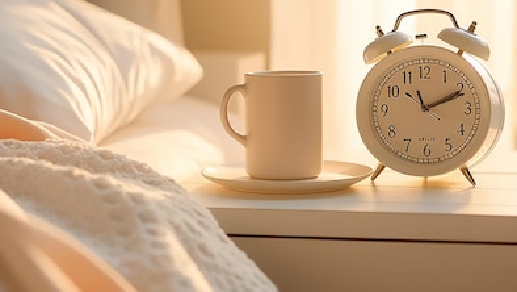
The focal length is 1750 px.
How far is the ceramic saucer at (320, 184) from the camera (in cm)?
154.0
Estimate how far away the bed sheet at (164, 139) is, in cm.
188.2
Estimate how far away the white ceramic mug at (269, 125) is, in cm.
157.0
